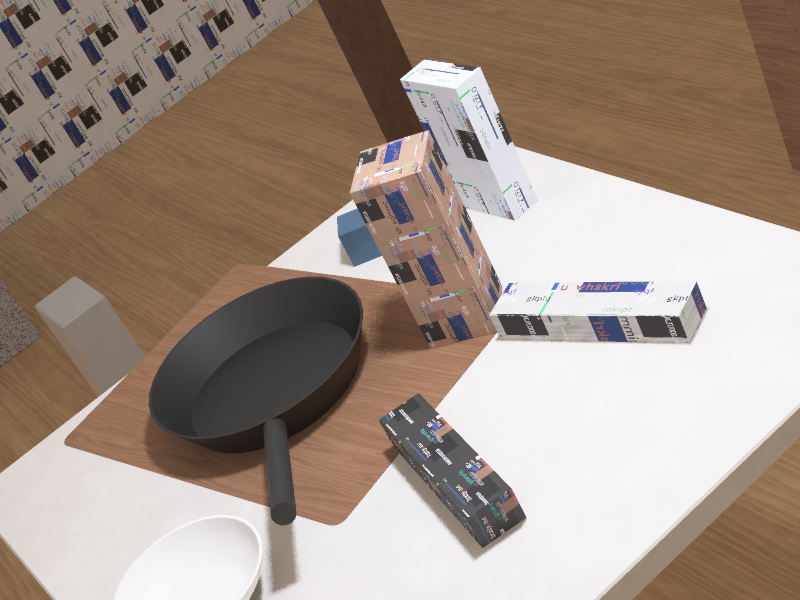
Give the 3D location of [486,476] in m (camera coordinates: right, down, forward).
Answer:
(0.071, 0.144, 1.185)

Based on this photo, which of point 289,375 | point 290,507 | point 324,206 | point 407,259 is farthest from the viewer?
point 324,206

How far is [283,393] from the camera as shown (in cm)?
145.8

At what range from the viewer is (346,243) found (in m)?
1.586

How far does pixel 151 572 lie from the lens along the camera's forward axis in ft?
4.232

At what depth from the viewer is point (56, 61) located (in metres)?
4.263

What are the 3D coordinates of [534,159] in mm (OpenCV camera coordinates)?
(151, -158, 1625)

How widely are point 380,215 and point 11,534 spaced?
510 millimetres

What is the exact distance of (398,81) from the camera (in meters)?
2.807

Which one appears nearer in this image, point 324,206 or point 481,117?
point 481,117

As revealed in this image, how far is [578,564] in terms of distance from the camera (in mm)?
1119

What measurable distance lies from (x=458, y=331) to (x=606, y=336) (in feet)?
0.520

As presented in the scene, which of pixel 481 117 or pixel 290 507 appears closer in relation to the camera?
pixel 290 507

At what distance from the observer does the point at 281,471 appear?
1.256 metres

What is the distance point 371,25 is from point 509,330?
1.483 meters

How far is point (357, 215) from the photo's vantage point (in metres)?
1.599

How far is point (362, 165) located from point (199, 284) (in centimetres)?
224.1
